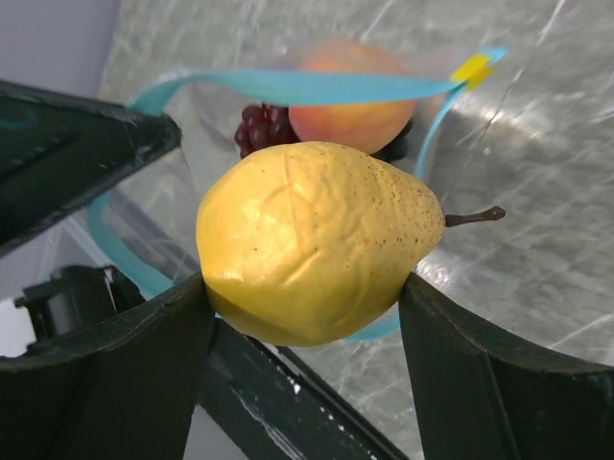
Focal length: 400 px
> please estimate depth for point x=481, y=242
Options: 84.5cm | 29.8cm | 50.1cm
29.8cm
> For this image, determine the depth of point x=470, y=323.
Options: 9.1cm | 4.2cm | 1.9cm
9.1cm
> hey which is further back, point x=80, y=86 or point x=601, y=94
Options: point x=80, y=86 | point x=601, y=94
point x=80, y=86
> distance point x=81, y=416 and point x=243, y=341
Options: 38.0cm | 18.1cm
38.0cm
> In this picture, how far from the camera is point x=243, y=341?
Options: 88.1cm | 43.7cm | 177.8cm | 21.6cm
43.7cm
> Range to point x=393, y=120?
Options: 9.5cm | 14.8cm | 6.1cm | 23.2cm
23.2cm
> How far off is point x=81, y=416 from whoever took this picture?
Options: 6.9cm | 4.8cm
6.9cm
